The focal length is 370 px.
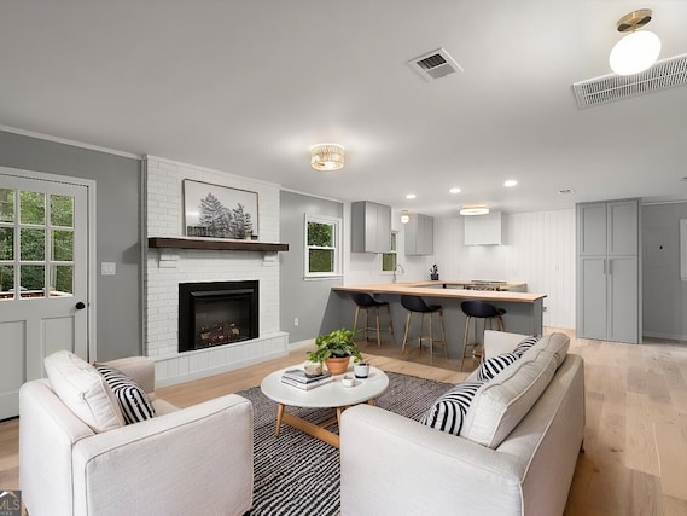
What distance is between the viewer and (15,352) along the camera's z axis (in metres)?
2.99

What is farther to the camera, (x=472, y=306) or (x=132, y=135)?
(x=472, y=306)

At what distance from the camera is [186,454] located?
4.91 ft

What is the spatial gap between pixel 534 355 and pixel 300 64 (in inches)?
79.4

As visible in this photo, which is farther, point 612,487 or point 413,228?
point 413,228

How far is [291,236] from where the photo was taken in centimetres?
547

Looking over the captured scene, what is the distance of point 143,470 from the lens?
1373mm

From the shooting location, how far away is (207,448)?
157cm

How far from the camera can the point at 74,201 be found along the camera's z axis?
3.32 m

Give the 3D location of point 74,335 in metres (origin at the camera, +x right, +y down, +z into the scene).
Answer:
(-2.46, 0.70, 3.30)

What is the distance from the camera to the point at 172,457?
1.45 metres

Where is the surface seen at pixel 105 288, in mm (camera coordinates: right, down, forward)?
(-2302, 291, 3511)

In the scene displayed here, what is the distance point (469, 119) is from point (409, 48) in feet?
3.60

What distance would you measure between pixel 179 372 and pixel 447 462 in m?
3.43

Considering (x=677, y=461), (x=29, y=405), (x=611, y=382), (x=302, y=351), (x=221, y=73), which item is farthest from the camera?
(x=302, y=351)

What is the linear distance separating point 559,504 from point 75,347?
3.78 m

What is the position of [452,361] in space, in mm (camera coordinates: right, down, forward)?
(1392, 1336, 4834)

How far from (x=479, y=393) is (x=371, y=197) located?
16.2 feet

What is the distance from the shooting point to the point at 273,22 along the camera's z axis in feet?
5.49

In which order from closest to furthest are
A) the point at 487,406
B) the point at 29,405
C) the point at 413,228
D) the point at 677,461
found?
the point at 487,406
the point at 29,405
the point at 677,461
the point at 413,228

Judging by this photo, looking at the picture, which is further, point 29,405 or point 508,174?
point 508,174

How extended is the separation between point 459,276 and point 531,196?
2.98 meters

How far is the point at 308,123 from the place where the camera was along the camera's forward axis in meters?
2.87
